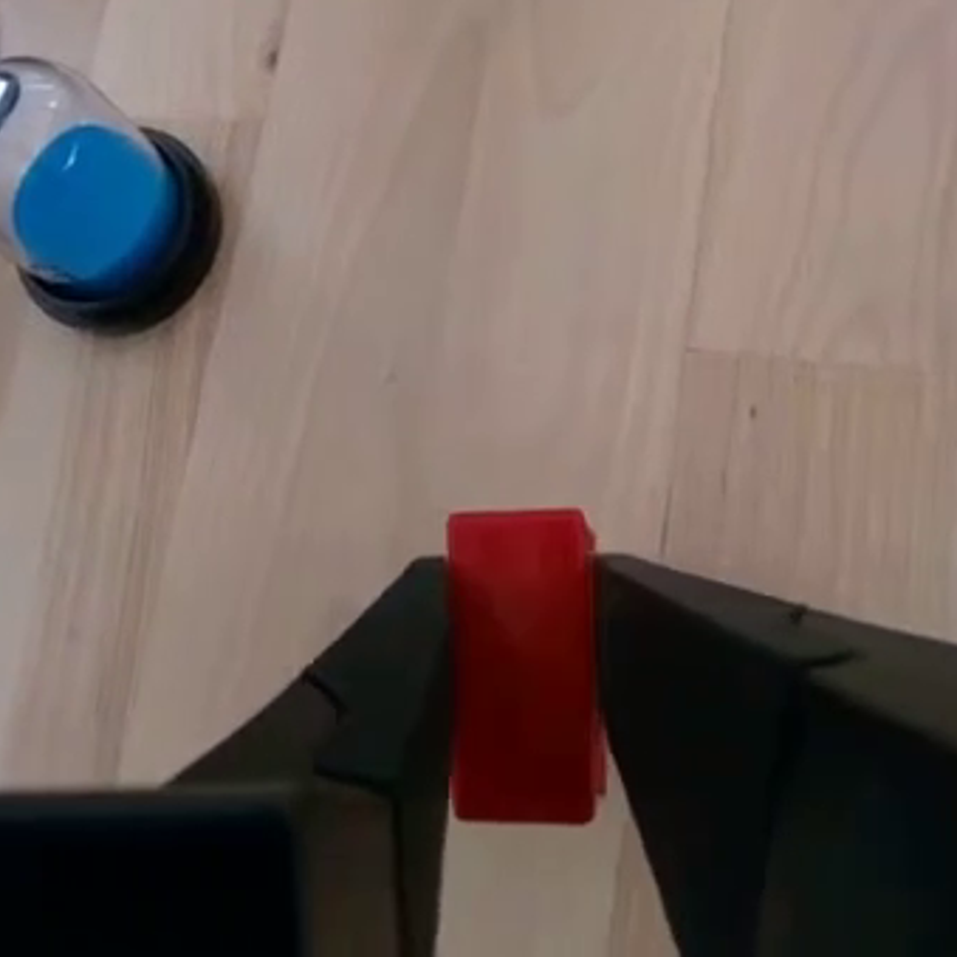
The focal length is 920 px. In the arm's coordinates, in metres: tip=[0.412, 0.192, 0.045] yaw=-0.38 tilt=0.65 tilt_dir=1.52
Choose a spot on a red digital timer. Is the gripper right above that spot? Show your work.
Red digital timer: at (526, 659)
Going straight down, the gripper lands at: (533, 601)
Error right in the image ≈ 0.001 m
Error up in the image ≈ -0.007 m
Image right, in the arm's axes = (cos(yaw), sin(yaw)) = (cos(-0.38), sin(-0.38)) = (0.929, -0.371)
Image up, in the arm's axes = (-sin(yaw), cos(yaw)) = (0.371, 0.929)
Move = error right · image right + error up · image up = 0.001 · (0.929, -0.371) + (-0.007) · (0.371, 0.929) = (-0.002, -0.007) m
New position = tip + move = (0.412, 0.192) + (-0.002, -0.007) = (0.410, 0.185) m
Length of the move = √((-0.002)² + (-0.007)²) = 0.007 m
Lined up (within 0.02 m)? 0.007 < 0.02, so yes
